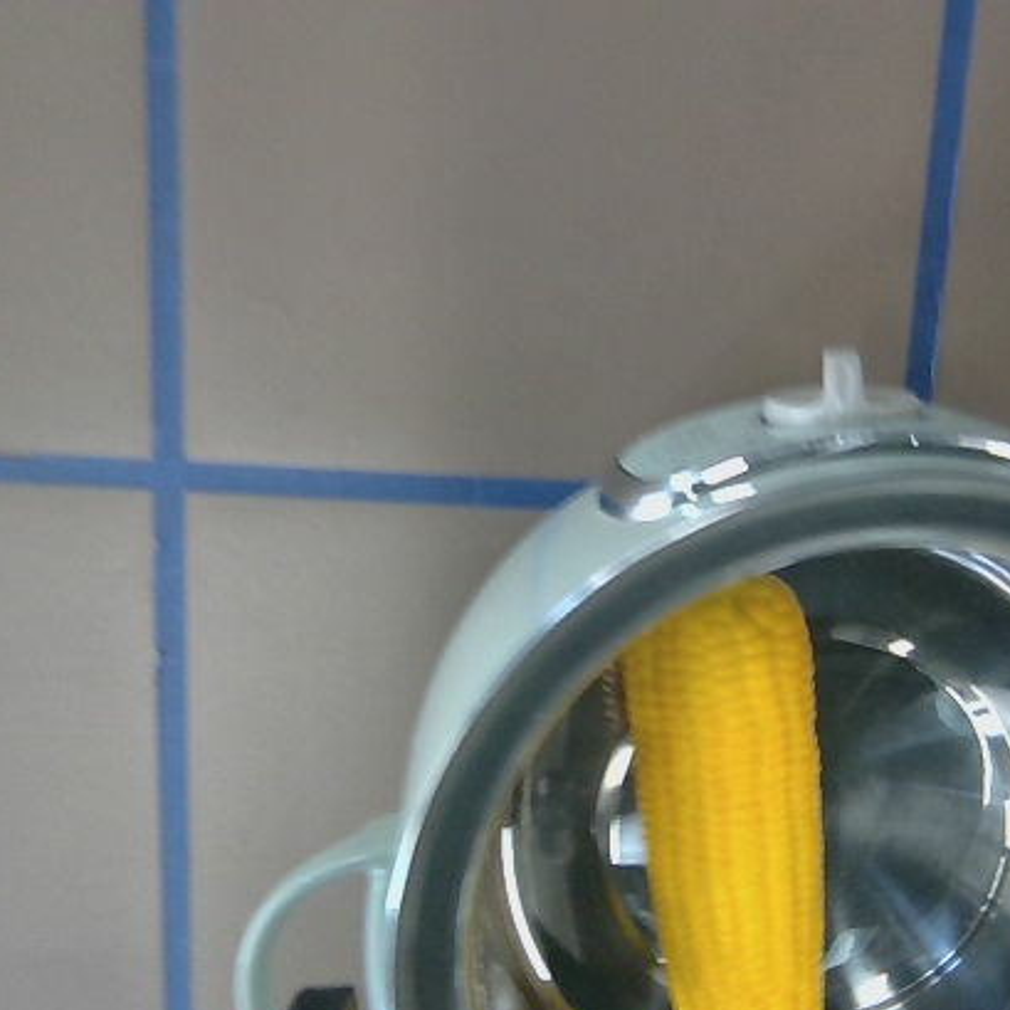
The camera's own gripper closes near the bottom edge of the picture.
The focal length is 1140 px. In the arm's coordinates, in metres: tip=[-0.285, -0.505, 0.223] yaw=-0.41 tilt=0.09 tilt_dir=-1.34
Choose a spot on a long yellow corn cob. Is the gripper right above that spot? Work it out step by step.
Long yellow corn cob: pixel (719, 685)
Where the gripper would land: (626, 719)
Gap right in the picture: about 0.024 m
Gap up in the picture: about 0.010 m
Picture right, in the arm's axes = (cos(yaw), sin(yaw)) = (cos(-0.41), sin(-0.41)) = (0.917, -0.399)
Picture up, in the arm's axes = (-sin(yaw), cos(yaw)) = (0.399, 0.917)
Move = gap right * picture right + gap up * picture up = 0.024 * (0.917, -0.399) + 0.010 * (0.399, 0.917) = (0.026, 0.000) m
Target = tip + move = (-0.285, -0.505) + (0.026, 0.000) = (-0.259, -0.505) m
Length of the move = sqrt(0.026^2 + 0.000^2) = 0.026 m
Lined up (within 0.02 m)? 0.026 >= 0.02, so no
